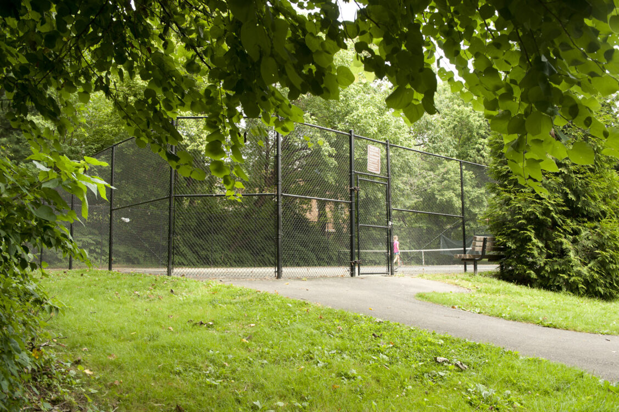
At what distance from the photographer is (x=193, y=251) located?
828 cm

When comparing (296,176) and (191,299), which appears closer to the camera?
(191,299)

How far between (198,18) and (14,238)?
150cm

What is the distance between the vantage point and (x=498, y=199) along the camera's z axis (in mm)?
9859

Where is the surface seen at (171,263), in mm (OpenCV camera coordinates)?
(-2570, 1070, 7629)

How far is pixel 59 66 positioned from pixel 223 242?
6.46m

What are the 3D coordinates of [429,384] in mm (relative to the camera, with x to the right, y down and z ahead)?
(857, 1273, 2914)

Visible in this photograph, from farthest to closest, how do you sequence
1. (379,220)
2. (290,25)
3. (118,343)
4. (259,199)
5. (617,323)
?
(379,220) > (259,199) > (617,323) > (118,343) > (290,25)

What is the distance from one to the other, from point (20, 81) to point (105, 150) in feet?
30.8

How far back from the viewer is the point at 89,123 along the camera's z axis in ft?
57.5

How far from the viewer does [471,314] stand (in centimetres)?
533

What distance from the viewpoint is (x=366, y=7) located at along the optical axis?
1.31 metres

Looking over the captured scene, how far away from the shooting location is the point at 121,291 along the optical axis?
6.12m

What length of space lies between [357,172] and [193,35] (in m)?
6.39

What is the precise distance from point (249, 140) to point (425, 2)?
770 centimetres

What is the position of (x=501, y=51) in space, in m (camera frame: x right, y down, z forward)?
(0.62, -0.50, 1.33)

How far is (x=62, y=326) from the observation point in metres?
4.42

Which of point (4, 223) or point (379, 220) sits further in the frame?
point (379, 220)

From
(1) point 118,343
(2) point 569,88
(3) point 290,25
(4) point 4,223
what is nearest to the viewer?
(2) point 569,88

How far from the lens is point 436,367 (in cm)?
322

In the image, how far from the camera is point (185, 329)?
4180mm

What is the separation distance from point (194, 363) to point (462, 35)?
3.04 meters

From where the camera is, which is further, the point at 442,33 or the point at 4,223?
the point at 4,223
